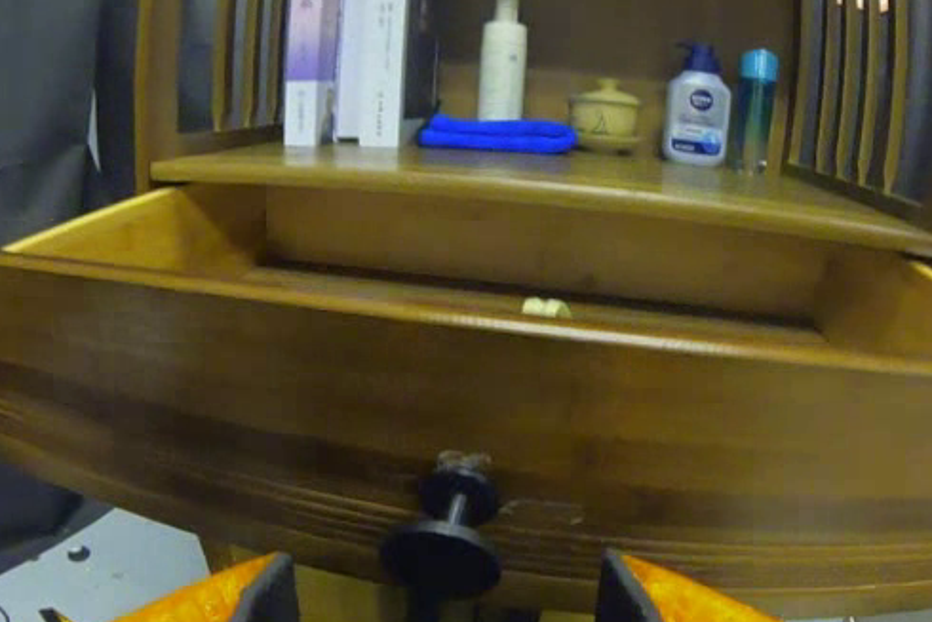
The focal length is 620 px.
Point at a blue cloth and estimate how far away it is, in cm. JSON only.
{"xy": [520, 137], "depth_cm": 51.7}
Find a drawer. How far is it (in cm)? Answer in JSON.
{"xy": [681, 446], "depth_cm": 17.0}
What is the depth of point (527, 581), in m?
0.207
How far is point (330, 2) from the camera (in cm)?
45.9
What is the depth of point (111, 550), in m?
0.789
